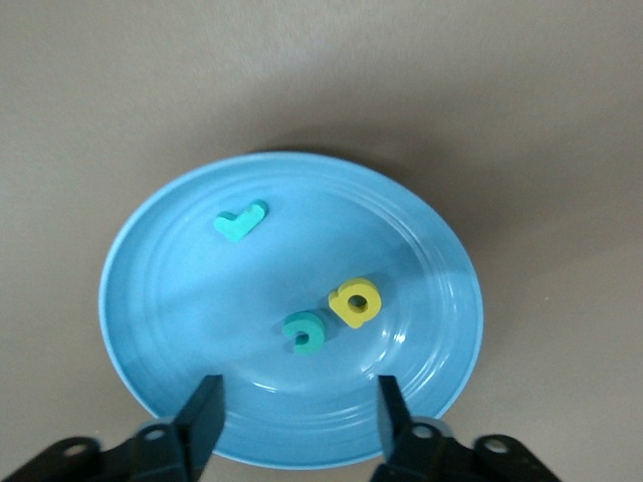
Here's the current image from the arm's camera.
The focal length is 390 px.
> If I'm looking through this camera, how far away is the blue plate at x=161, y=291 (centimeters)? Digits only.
20.8
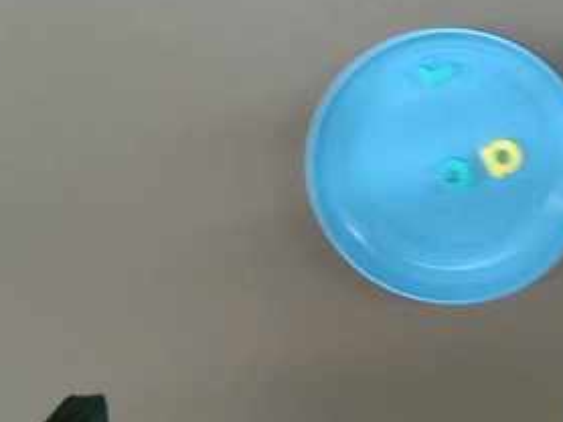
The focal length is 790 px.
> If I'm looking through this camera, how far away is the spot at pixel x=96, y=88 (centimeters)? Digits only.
59.3
